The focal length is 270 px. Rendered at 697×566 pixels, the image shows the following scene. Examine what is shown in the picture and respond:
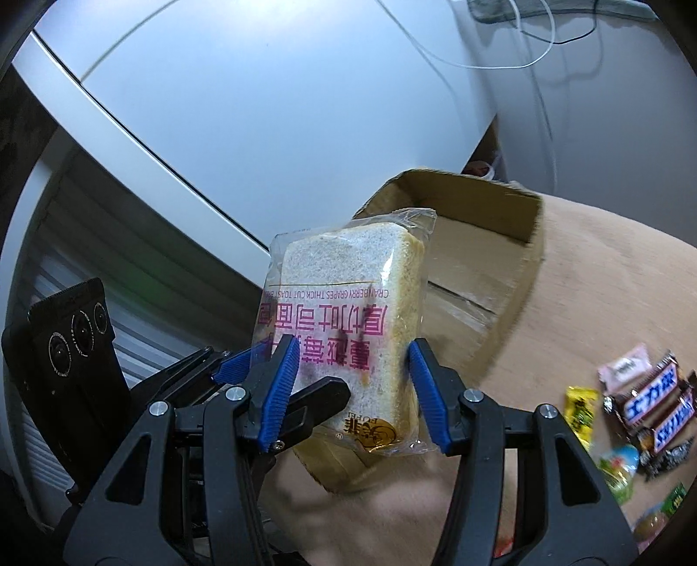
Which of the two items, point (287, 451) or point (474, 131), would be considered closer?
point (287, 451)

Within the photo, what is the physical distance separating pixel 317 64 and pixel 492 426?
1.176ft

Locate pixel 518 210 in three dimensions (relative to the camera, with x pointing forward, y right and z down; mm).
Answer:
(182, 134, -53)

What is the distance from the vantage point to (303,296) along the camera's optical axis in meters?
0.134

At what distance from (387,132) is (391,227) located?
28.7 centimetres

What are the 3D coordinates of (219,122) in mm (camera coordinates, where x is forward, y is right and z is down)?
(212, -132, -153)

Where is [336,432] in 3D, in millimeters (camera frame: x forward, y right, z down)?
(101, -7, 67)

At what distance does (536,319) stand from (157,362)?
0.537 m

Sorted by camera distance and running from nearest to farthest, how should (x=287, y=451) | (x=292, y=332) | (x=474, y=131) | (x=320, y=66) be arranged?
(x=292, y=332)
(x=287, y=451)
(x=320, y=66)
(x=474, y=131)

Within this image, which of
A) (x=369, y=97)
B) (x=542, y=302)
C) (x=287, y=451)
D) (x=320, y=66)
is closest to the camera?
(x=542, y=302)

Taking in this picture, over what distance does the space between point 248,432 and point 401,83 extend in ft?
1.452

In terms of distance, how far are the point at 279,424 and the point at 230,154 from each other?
253 mm

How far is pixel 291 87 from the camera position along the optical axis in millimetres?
242

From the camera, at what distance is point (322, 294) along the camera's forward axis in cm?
12.9

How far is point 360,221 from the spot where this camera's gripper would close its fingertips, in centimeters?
6.6

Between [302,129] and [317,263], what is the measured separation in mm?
212

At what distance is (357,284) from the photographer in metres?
0.121

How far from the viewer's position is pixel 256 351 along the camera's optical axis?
0.461 ft

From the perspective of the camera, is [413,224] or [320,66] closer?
[413,224]

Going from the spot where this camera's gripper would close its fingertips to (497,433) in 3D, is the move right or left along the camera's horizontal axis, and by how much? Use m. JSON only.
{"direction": "right", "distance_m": 0.038}

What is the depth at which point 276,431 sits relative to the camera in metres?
0.071

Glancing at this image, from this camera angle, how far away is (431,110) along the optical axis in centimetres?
38.3

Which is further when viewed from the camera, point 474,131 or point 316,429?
point 474,131

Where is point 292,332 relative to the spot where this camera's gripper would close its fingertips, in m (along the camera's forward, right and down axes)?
(0.001, -0.031, -0.008)

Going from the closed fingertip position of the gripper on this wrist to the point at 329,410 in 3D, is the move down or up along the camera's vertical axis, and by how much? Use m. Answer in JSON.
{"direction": "down", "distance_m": 0.021}

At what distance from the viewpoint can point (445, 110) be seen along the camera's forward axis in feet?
1.325

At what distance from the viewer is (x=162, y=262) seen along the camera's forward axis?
321mm
